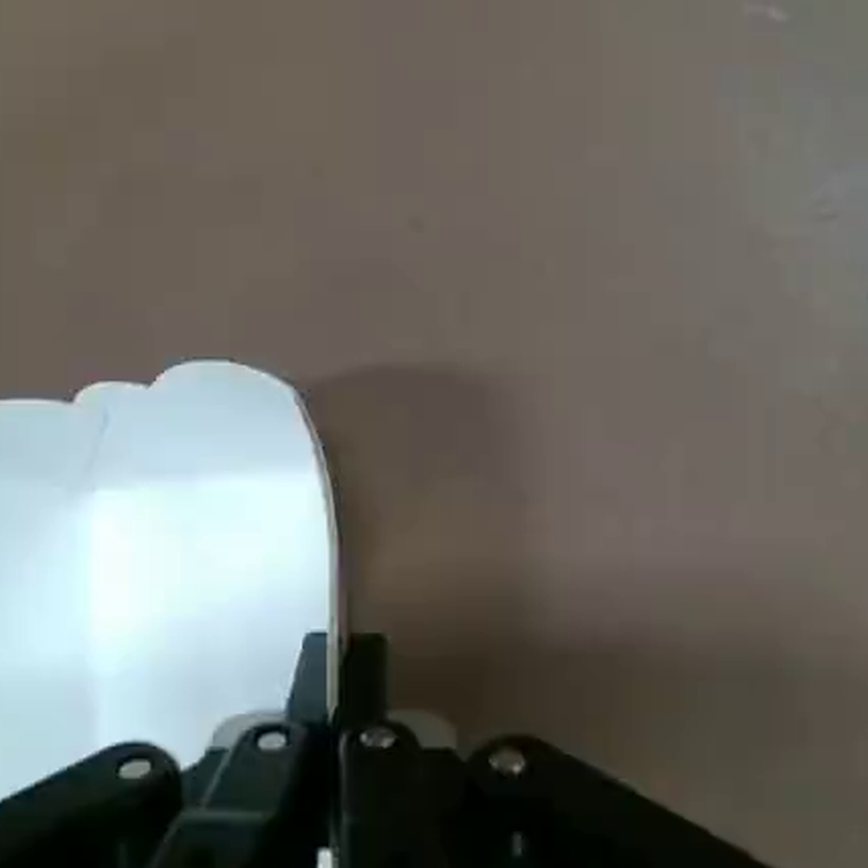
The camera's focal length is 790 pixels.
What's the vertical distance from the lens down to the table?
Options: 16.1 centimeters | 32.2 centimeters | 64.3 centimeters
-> 16.1 centimeters
